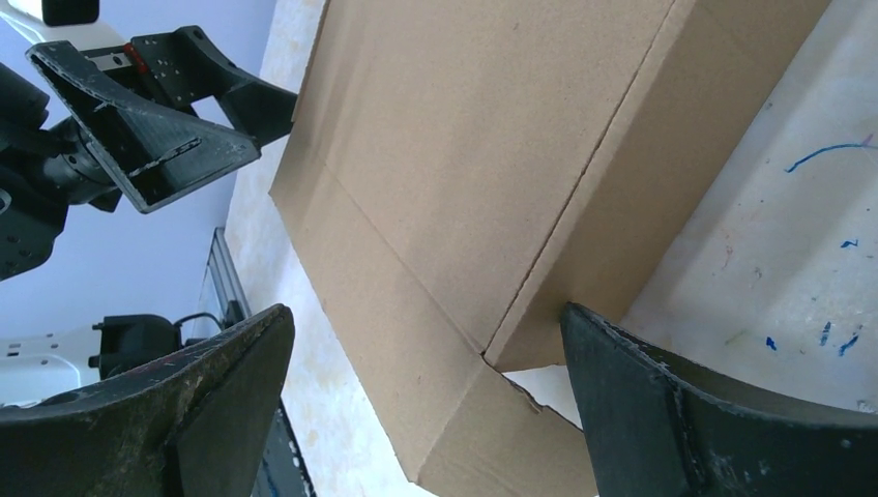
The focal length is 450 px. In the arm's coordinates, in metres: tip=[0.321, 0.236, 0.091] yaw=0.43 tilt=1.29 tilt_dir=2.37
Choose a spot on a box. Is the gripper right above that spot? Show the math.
Box: pixel (520, 128)
Going straight down, the gripper lands at: (487, 318)
Gap right in the image ~ 0.022 m
Gap up in the image ~ 0.066 m
Image right, in the arm's axes = (cos(yaw), sin(yaw)) = (cos(0.43), sin(0.43)) = (0.909, 0.417)
Image up, in the arm's axes = (-sin(yaw), cos(yaw)) = (-0.417, 0.909)
Move = gap right * image right + gap up * image up = 0.022 * (0.909, 0.417) + 0.066 * (-0.417, 0.909) = (-0.008, 0.069) m
Goal = tip + move = (0.321, 0.236) + (-0.008, 0.069) = (0.313, 0.305) m
Length of the move = sqrt((-0.008)**2 + 0.069**2) = 0.069 m
Lined up (within 0.02 m)? 0.069 >= 0.02, so no
